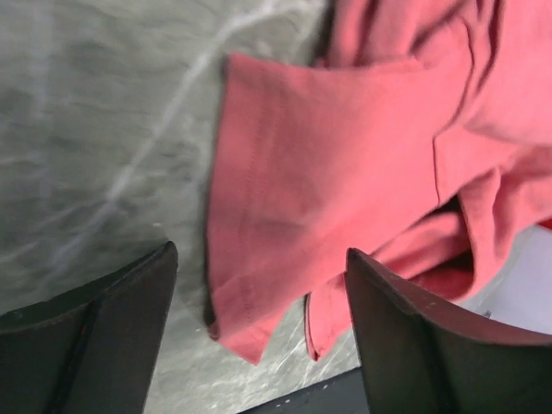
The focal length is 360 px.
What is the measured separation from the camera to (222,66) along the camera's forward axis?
0.431 ft

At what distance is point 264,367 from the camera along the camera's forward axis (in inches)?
9.56

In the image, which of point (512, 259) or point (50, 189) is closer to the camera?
point (50, 189)

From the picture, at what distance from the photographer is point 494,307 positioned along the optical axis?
74.7 centimetres

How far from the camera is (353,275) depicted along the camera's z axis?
0.439ft

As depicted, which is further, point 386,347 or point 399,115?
point 399,115

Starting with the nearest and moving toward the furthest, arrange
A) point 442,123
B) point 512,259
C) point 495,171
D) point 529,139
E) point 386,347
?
point 386,347 → point 442,123 → point 529,139 → point 495,171 → point 512,259

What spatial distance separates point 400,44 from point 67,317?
0.455ft

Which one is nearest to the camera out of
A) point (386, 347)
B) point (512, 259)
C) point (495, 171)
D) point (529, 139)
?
point (386, 347)

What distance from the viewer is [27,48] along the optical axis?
0.094 m

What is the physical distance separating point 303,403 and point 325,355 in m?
0.058

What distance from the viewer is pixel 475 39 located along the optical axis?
0.489 ft

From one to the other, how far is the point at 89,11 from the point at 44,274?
85 mm

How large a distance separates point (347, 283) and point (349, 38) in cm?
9.6

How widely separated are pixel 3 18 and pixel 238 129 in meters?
0.076

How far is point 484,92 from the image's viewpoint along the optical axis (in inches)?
6.36

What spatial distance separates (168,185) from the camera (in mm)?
138

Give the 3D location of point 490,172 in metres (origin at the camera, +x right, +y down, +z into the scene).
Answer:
(0.142, -0.023, 0.239)

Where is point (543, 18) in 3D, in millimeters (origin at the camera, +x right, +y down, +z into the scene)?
(124, -87, 168)

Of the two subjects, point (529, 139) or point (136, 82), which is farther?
point (529, 139)

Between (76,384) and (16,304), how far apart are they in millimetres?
63

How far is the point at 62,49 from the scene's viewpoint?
0.099 m

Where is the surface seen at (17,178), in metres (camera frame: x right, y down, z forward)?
(-0.076, -0.008, 0.105)
